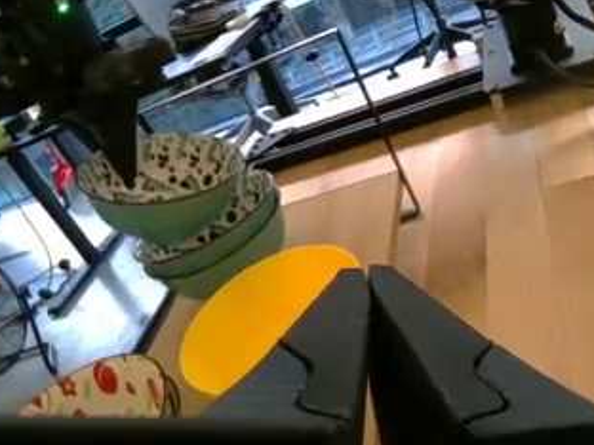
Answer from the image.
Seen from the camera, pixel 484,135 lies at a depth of 623 mm.
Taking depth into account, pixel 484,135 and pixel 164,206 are 348 mm apart.
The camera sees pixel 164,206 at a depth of 441 mm.
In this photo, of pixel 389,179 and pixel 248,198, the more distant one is pixel 389,179.
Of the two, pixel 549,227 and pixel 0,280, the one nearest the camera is pixel 549,227.
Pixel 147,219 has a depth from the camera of 444 mm.
